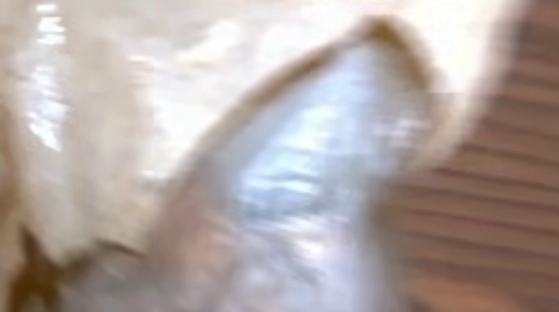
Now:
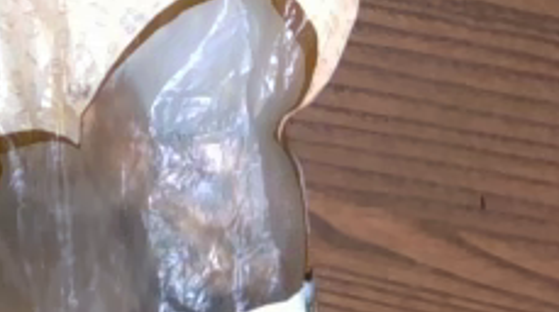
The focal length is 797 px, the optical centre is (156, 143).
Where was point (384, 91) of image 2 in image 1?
[503, 150]
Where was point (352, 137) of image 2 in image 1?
[461, 204]
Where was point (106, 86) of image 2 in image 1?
[183, 178]
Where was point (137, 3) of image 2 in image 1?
[231, 73]
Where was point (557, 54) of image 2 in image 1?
out of view
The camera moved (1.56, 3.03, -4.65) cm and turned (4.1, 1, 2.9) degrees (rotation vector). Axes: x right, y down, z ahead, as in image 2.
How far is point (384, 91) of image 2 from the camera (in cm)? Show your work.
In image 1: (503, 150)
Lens distortion: small
Corrected for the turn = (503, 150) rotated by (-4.1, -1, -2.9) degrees = (489, 190)
Disparity in x = 489 − 384 = 105 px
Pixels from centre = 489 − 156 = 333 px
Depth = (focal length × move right − pixels from centre × move ahead) / disparity = (797 × 1.56 − 333 × (-4.65)) / 105 = (1243.32 − (-1548.45)) / 105 = 2791.77 / 105 = 26.6 cm
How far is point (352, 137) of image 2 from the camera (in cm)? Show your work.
In image 1: (461, 204)
Lens distortion: small
Corrected for the turn = (461, 204) rotated by (-4.1, -1, -2.9) degrees = (451, 246)
Disparity in y = 246 − 137 = 109 px
Pixels from centre = 246 − 143 = 103 px
Depth = (focal length × move down − pixels from centre × move ahead) / disparity = (797 × 3.03 − 103 × (-4.65)) / 109 = (2414.91 − (-478.95)) / 109 = 2893.86 / 109 = 26.5 cm
